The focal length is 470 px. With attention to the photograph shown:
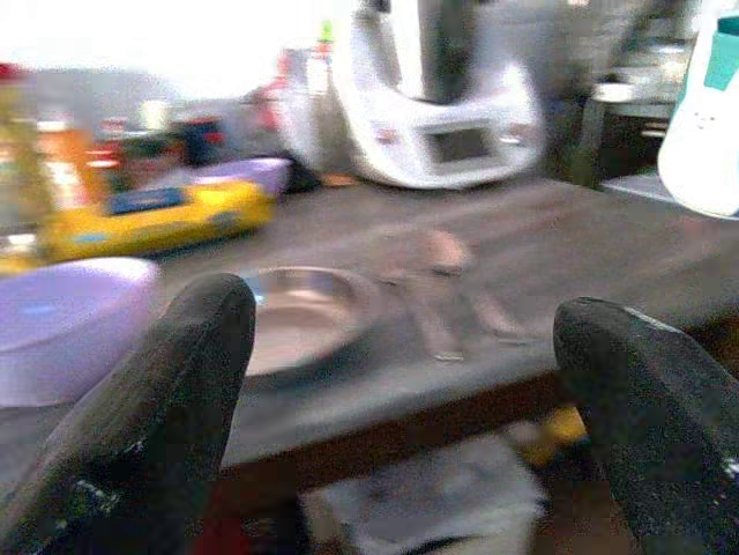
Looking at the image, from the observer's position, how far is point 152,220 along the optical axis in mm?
518

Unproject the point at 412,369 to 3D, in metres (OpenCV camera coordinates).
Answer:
(0.024, 0.054, 0.275)

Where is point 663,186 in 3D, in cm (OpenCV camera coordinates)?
(35.0, -10.8, 55.7)

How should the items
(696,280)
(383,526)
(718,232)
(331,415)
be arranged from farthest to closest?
(383,526)
(718,232)
(696,280)
(331,415)

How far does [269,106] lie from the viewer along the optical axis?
0.789 meters

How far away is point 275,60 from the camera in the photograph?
81.5 cm

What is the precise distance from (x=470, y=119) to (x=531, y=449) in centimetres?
55.7

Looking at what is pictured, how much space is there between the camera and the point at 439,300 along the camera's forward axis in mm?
339

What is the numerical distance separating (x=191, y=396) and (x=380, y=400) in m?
0.202

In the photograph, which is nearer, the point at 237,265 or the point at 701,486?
the point at 701,486

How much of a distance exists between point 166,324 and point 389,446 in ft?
0.728

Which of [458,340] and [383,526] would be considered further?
[383,526]

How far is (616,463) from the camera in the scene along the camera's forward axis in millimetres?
79

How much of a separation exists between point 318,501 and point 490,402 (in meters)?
0.557

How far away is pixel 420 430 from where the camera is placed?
0.906ft

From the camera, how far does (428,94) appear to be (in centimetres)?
67.0

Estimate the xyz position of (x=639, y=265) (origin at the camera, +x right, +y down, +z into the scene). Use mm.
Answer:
(207, -9, 360)

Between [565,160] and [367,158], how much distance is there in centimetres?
43.2

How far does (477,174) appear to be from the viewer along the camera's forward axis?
651 millimetres

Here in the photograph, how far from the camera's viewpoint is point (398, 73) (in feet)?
2.180

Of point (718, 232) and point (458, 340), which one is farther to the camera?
point (718, 232)

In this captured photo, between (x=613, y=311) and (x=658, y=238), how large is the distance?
0.376 m

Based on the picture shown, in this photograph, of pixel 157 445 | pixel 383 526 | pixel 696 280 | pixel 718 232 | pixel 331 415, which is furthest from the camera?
pixel 383 526
